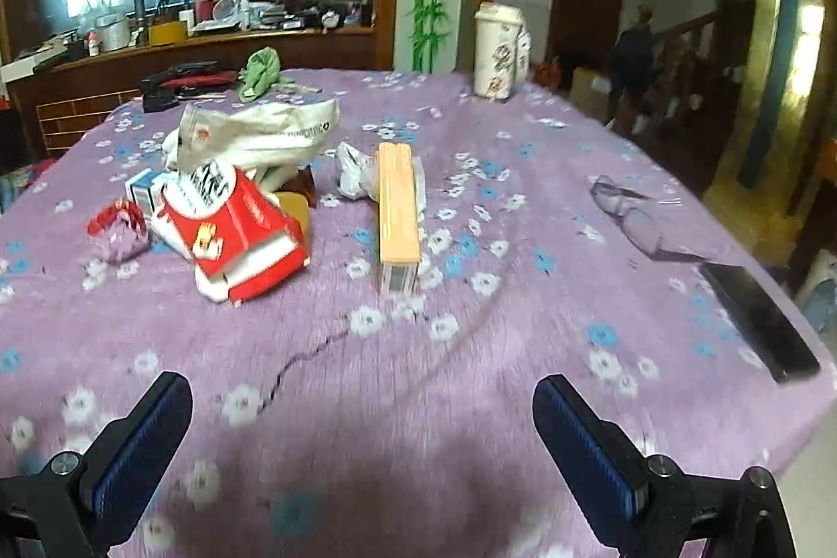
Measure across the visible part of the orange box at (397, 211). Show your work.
Physical size ≈ 11.0 cm
Edges: (394, 142), (401, 293)
Size in the image = √((401 - 394)² + (293 - 142)²) = 151 px
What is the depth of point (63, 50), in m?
0.877
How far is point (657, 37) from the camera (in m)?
2.038
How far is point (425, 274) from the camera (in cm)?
29.5
